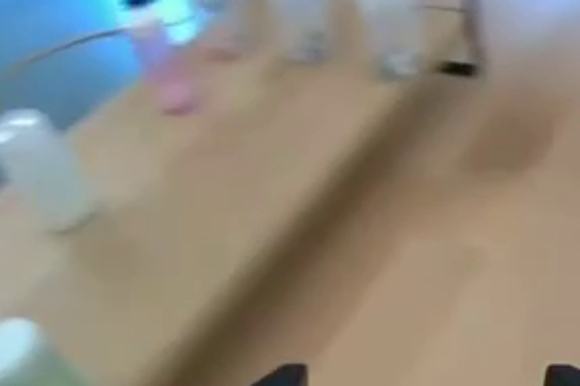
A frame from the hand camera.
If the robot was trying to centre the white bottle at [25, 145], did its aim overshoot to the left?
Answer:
no
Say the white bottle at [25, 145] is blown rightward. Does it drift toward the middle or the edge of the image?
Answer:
the middle
